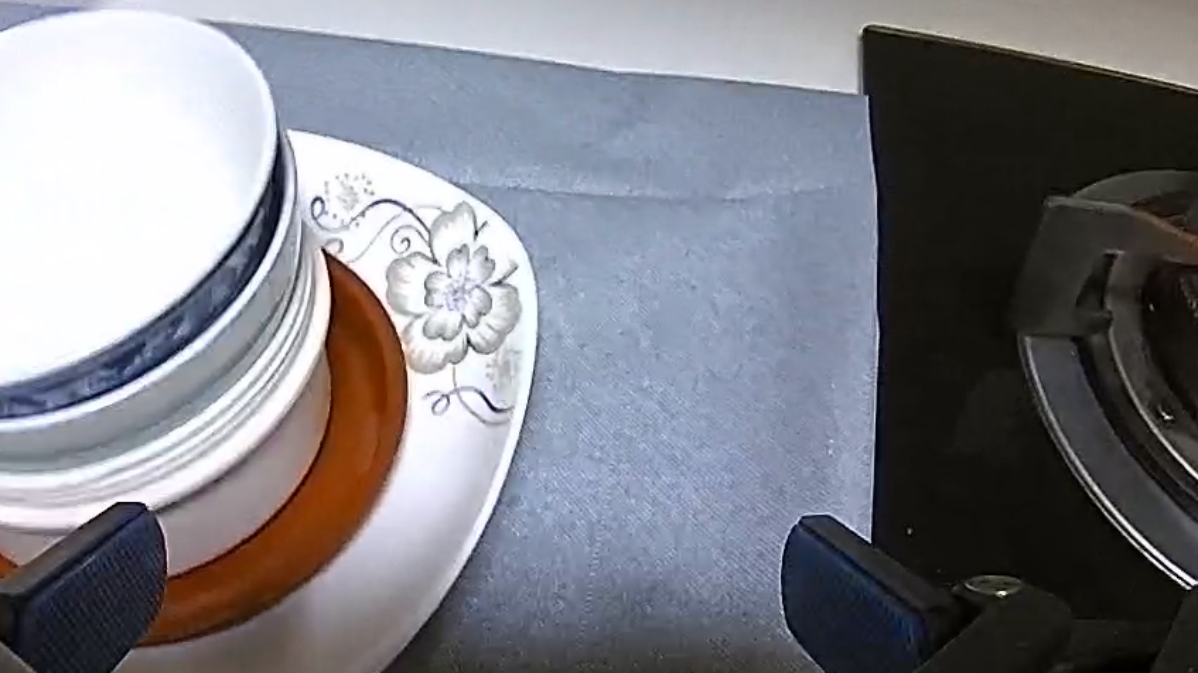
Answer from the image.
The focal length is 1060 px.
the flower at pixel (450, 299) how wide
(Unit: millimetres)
36 millimetres
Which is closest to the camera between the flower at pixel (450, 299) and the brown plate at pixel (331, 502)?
the brown plate
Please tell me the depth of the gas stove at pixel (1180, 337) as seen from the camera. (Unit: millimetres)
276 millimetres
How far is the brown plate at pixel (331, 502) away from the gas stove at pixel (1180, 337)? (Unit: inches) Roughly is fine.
10 inches
